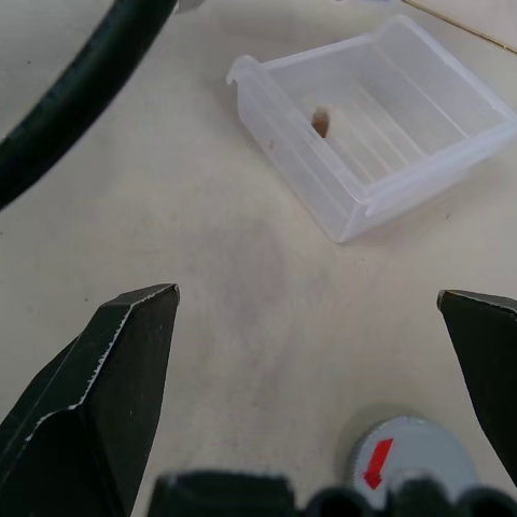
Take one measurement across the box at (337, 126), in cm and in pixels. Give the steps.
Actual size ≈ 10.5 cm
Edge pixels: (279, 171), (442, 47)
Size in the image = √((442 - 279)² + (171 - 47)²) = 205 px
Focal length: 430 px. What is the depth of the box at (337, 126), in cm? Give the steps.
Distance = focal length · actual size / size in the image = 430 · 10.5 / 205 = 22.0 cm
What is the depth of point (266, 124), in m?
0.20
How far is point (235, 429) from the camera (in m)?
0.16
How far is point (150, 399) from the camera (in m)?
0.08
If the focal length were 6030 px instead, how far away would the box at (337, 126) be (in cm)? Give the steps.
Distance = focal length · actual size / size in the image = 6030 · 10.5 / 205 = 308.9 cm
